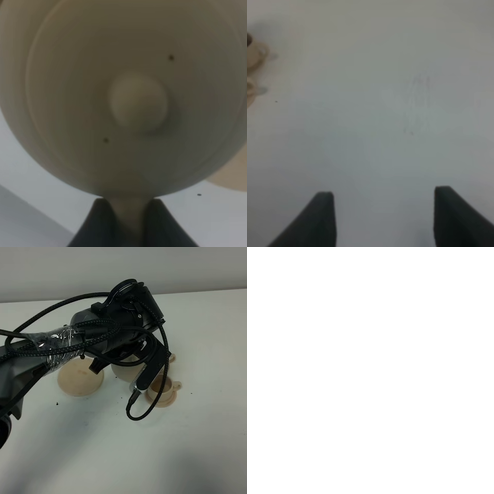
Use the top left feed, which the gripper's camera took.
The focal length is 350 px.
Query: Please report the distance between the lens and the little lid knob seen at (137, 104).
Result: 9.0cm
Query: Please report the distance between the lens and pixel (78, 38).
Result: 8.7cm
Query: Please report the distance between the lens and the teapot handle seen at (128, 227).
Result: 10.7cm
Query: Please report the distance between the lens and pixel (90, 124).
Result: 9.5cm
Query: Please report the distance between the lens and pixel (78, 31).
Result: 8.7cm
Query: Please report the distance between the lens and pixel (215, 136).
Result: 10.0cm
